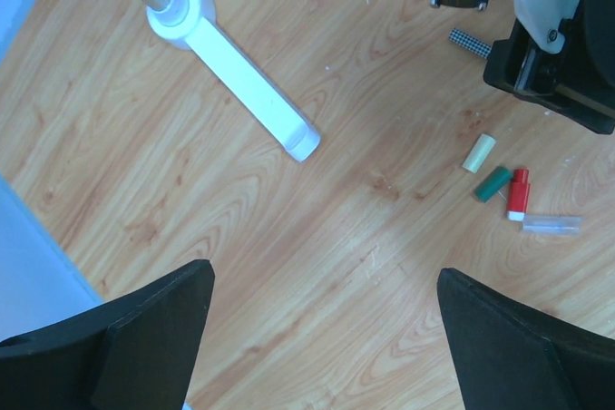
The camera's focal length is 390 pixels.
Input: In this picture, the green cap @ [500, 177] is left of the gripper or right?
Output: right
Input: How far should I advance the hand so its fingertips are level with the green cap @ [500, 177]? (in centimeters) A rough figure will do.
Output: 15 cm
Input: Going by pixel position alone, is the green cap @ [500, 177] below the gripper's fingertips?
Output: no
